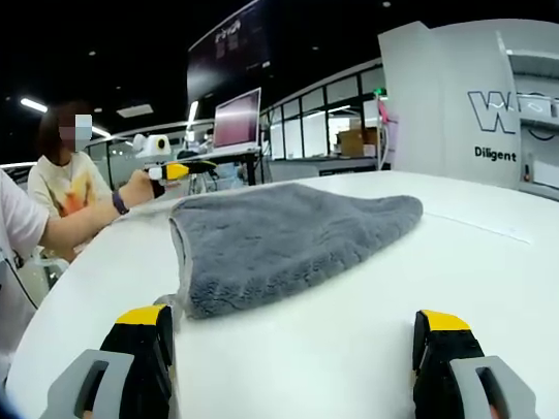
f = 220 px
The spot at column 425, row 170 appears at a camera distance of 210.7 cm.
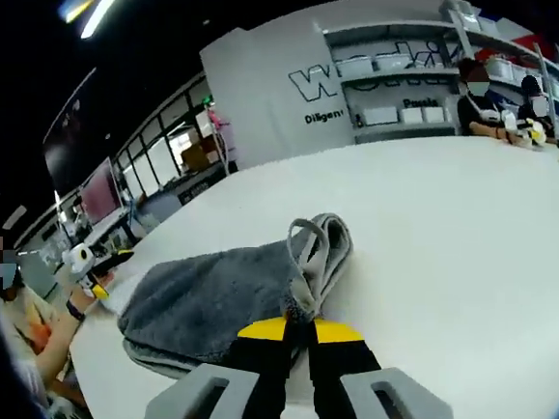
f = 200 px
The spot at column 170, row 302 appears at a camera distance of 18.9 cm.
